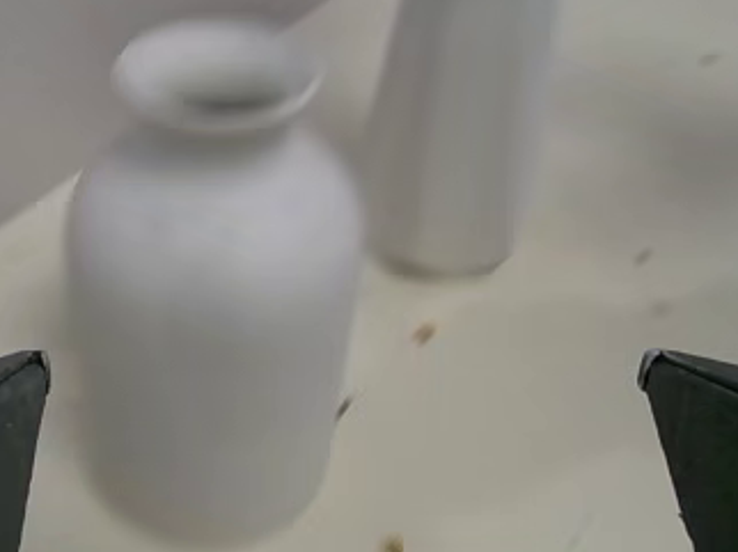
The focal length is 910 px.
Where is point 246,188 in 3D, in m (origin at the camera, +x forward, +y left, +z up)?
(0.198, 0.027, 0.019)

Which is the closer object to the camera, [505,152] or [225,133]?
[225,133]

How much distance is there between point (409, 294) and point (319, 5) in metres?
0.257

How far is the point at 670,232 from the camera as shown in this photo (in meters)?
0.407

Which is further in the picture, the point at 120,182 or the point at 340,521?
the point at 340,521

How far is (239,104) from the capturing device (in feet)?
0.703

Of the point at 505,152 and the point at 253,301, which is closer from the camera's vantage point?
the point at 253,301

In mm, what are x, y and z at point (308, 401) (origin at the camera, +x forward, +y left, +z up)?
(237, 16, -33)

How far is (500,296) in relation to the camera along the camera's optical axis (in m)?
0.364

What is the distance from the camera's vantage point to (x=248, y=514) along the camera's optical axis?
0.250 meters

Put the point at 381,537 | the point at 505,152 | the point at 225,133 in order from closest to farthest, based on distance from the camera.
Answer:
the point at 225,133 < the point at 381,537 < the point at 505,152

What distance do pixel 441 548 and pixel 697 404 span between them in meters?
0.191

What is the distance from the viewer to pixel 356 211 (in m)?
0.230

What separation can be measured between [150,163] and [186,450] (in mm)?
76

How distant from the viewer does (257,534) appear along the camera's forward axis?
260 mm

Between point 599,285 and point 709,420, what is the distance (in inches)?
11.34

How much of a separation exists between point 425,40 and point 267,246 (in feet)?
0.466

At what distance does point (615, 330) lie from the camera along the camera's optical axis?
0.357 metres

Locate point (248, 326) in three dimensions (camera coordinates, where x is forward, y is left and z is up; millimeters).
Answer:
(205, 28, -12)

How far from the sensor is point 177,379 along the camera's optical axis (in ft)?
0.696

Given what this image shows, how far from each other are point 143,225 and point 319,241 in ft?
0.136

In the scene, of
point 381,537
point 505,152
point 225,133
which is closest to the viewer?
point 225,133

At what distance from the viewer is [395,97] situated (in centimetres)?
33.4
